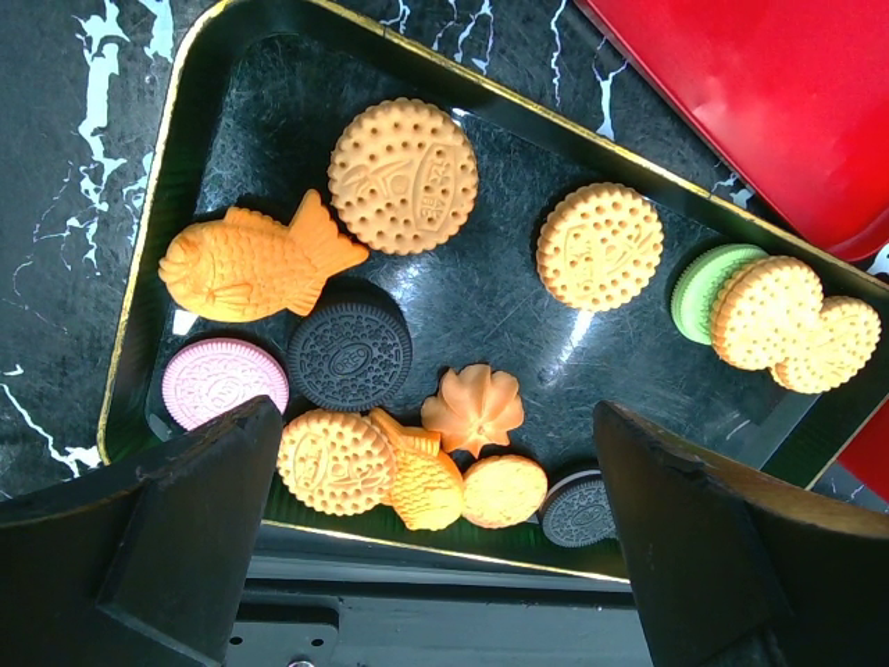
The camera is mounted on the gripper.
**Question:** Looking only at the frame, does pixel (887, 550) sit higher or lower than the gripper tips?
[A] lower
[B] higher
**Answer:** [A]

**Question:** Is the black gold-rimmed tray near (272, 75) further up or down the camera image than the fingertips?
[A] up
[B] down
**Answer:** [A]

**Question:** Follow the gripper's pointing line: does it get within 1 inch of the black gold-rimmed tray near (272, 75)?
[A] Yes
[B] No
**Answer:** [B]

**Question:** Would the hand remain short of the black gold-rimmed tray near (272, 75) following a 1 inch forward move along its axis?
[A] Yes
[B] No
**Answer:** [A]

